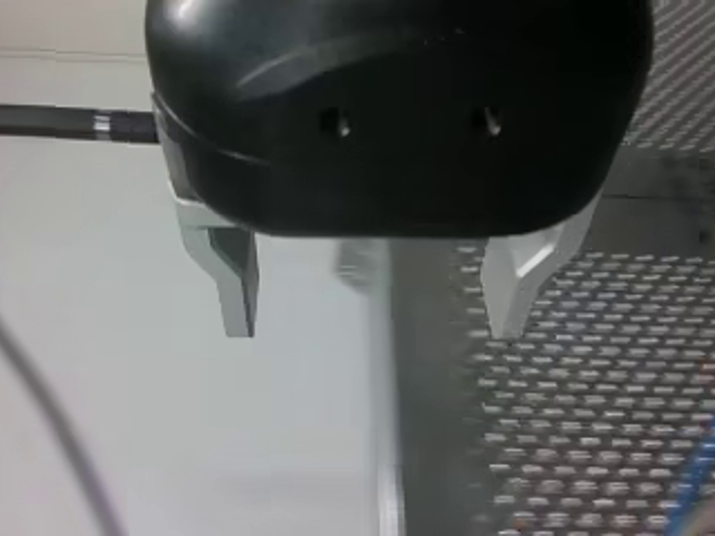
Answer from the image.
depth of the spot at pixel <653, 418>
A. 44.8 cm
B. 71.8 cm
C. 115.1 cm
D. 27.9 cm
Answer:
A
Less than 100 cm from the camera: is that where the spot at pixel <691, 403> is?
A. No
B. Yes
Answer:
B
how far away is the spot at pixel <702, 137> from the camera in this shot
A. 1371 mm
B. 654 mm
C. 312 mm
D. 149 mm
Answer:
B
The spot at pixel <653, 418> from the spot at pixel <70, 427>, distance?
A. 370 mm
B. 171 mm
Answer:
A
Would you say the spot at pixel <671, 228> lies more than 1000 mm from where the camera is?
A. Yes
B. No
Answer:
B
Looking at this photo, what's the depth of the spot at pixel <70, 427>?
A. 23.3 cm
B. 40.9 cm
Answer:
B
